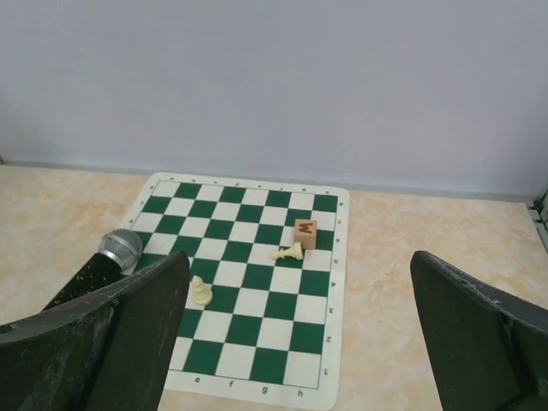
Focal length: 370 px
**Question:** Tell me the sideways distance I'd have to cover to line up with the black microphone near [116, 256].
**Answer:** The left-right offset of the black microphone near [116, 256] with respect to the end effector is 9.3 inches left.

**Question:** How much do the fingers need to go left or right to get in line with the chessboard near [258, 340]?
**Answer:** Taken left-right from the claw, the chessboard near [258, 340] is located 2.2 inches left.

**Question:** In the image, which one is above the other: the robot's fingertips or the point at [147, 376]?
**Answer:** The robot's fingertips appear above the point at [147, 376] in the image.

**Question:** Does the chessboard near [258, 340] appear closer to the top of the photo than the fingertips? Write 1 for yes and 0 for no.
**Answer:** 0.

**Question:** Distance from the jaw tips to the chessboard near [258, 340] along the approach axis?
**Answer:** For the fingertips to be even with the chessboard near [258, 340], the arm must advance 3.1 inches.

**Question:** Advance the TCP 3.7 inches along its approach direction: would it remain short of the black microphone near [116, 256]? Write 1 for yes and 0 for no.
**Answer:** 1

